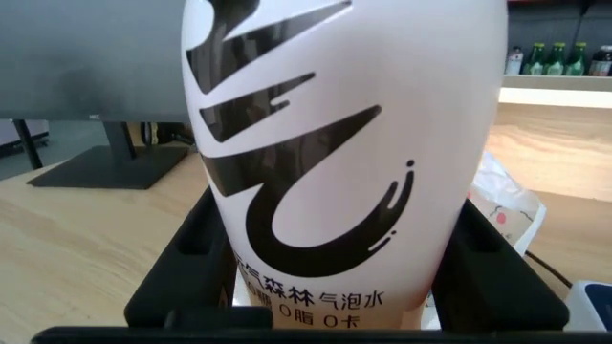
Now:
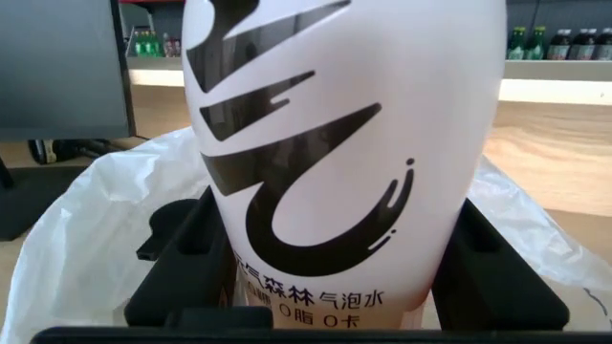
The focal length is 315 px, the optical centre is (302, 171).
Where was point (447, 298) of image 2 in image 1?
on the gripper
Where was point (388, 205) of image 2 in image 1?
on the gripper
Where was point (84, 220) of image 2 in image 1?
hidden
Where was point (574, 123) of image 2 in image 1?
[560, 123]
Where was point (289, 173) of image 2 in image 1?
on the gripper
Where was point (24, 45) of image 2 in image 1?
[163, 58]
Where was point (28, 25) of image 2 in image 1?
[167, 45]
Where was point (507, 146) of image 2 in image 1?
[508, 140]
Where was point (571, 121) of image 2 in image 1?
[558, 122]
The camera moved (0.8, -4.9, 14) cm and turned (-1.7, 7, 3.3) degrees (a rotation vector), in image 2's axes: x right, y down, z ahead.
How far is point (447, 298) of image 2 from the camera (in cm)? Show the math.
In image 1: it moves with the camera, so can't triangulate
Estimated depth ~ 8.4 cm
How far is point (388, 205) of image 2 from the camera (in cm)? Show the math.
In image 1: it moves with the camera, so can't triangulate
Estimated depth ~ 6.5 cm
